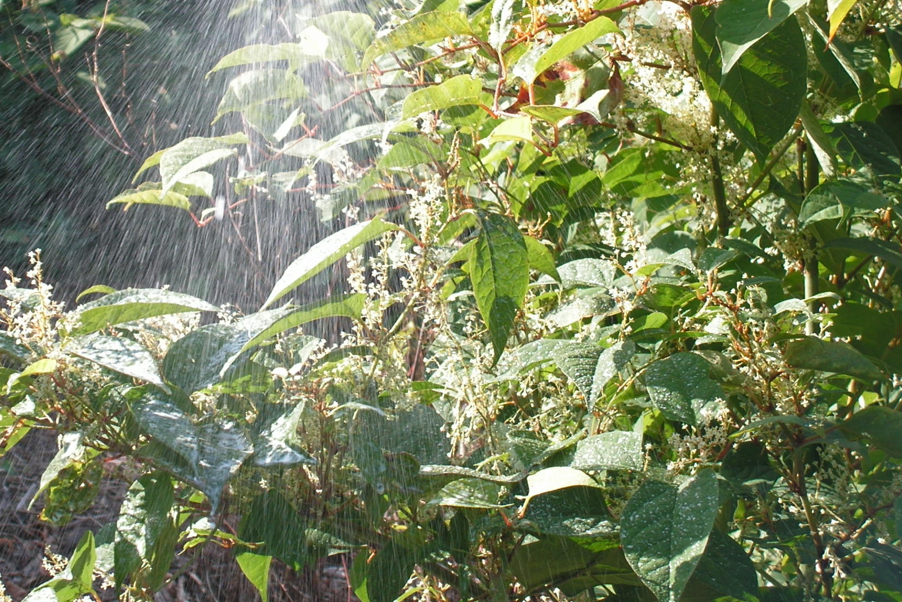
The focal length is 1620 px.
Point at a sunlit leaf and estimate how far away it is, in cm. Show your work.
Position in the image: (669, 532)
Edge pixels: (653, 593), (702, 470)
Size in pixels = √((702 - 653)² + (593 - 470)²) = 132 px
True size ≈ 9.3 cm
Distance = focal length · true size / size in pixels = 1620 · 9.3 / 132 = 114.1 cm
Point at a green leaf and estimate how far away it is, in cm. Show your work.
Position in the image: (754, 81)
Edge pixels: (703, 6), (785, 132)
Size in pixels = √((785 - 703)² + (132 - 6)²) = 150 px
True size ≈ 11.2 cm
Distance = focal length · true size / size in pixels = 1620 · 11.2 / 150 = 121.0 cm
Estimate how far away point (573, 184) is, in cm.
149.2
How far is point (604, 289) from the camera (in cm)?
135.6
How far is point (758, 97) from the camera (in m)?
1.21
